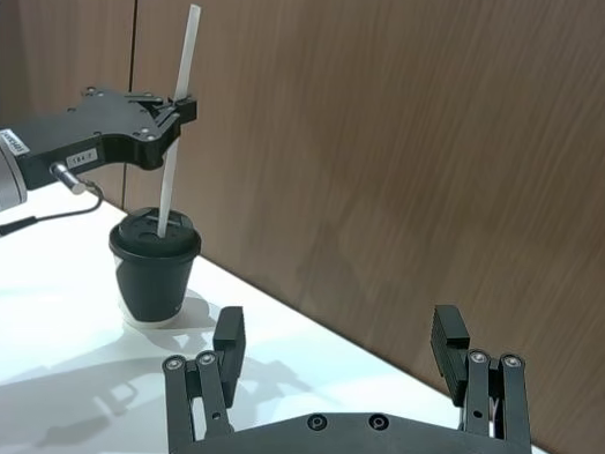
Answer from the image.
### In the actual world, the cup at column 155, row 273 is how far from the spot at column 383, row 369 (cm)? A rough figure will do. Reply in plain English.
Roughly 26 cm in a straight line.

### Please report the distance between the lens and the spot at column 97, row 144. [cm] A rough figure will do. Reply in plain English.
The spot at column 97, row 144 sits about 31 cm away.

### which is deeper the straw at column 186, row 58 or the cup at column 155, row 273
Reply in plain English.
The cup is more distant.

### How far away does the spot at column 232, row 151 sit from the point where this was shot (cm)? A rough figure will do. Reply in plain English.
Around 56 cm.

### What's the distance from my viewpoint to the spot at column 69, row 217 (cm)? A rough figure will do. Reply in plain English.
64 cm, roughly.

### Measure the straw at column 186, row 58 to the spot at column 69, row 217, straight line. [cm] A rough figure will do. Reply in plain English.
It's about 40 cm.

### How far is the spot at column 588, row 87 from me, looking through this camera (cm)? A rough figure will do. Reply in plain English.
It's 35 cm away.

